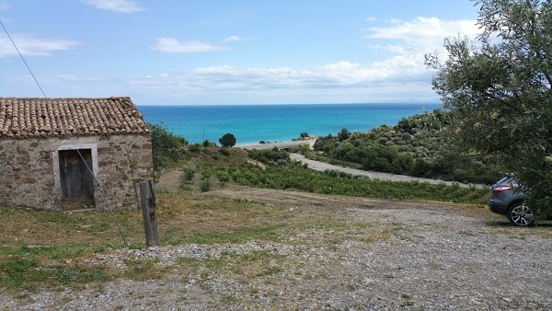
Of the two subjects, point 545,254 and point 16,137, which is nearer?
point 545,254

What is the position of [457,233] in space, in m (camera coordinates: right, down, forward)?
(5.10, 2.18, 13.48)

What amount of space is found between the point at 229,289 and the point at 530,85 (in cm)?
526

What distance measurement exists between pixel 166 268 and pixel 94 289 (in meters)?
1.47

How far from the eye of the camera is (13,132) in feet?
55.9

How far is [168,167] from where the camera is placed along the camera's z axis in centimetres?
3419

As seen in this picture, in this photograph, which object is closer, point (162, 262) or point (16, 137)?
point (162, 262)

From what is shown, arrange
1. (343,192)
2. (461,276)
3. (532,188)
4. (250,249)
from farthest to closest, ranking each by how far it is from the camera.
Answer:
(343,192), (250,249), (461,276), (532,188)

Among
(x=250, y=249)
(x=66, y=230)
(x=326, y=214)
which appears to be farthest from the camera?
(x=326, y=214)

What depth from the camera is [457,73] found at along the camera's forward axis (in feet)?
22.3

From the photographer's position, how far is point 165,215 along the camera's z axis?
17.4 m

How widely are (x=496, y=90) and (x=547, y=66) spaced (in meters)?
0.92

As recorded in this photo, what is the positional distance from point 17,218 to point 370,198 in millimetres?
16680

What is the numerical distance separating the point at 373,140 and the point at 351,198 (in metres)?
38.6

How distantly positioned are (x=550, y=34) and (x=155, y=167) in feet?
92.3

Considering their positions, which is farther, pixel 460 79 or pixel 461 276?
pixel 461 276

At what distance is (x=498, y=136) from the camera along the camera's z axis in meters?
6.30

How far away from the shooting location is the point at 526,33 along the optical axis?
5965 mm

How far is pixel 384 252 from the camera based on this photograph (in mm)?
10602

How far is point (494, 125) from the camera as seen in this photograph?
6.29 m

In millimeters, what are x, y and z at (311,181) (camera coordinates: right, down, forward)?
(2321, 1718, 31484)

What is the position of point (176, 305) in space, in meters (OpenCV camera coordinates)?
(-1.45, 2.19, 6.98)

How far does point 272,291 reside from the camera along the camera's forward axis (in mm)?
7711
